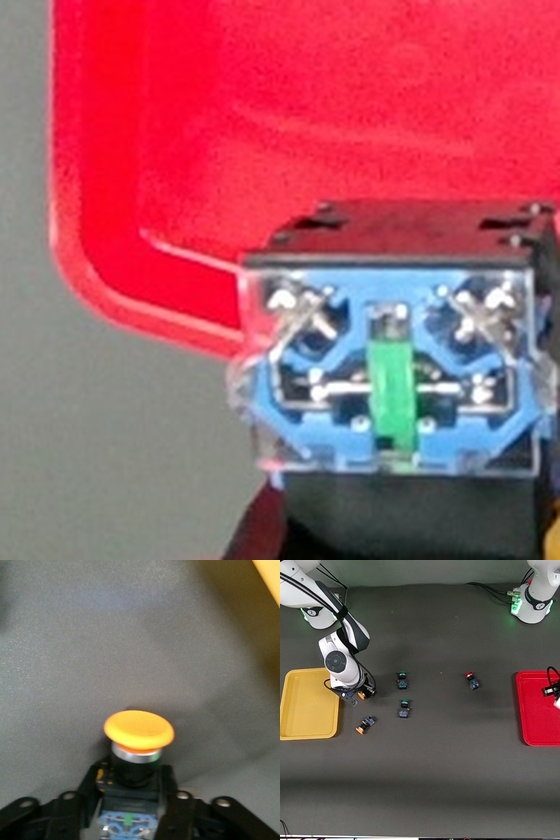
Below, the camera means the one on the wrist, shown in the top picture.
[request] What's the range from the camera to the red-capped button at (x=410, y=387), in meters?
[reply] Maybe 0.127 m.
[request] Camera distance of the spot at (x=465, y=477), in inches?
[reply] 5.1 in, roughly.
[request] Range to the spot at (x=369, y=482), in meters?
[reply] Around 0.136 m.
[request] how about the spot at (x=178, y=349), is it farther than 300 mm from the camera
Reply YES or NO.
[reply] YES
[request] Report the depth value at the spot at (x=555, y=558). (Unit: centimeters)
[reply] Around 13.8 cm.
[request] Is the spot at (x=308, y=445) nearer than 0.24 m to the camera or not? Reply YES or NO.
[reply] YES
